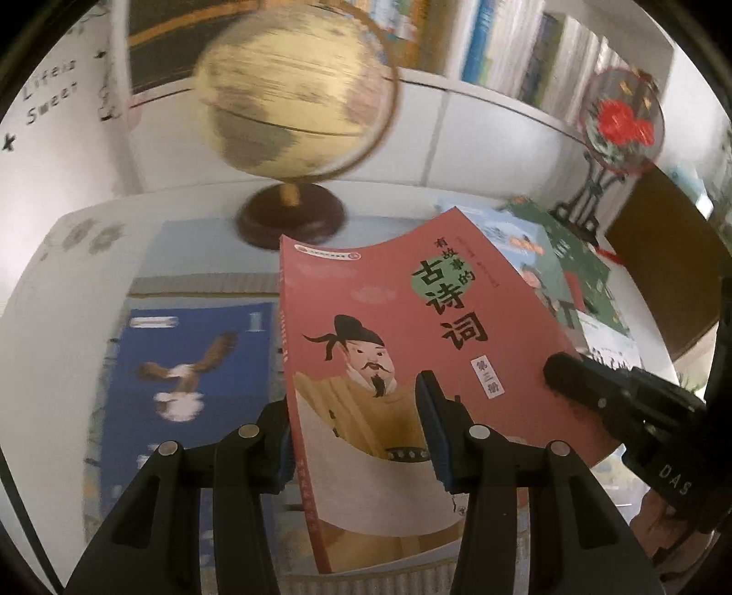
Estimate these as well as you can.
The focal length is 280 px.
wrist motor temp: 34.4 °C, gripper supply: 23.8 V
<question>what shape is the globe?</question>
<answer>It's a round ball.</answer>
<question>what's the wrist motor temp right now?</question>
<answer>34.4 °C</answer>
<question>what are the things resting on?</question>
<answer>a white desk</answer>
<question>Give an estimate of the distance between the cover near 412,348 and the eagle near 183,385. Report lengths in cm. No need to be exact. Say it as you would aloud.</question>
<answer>eighteen centimetres</answer>
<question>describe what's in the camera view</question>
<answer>A black gripper is holding a red book with a bearded man on its cover above a white desk that has a globe and other books on it.</answer>
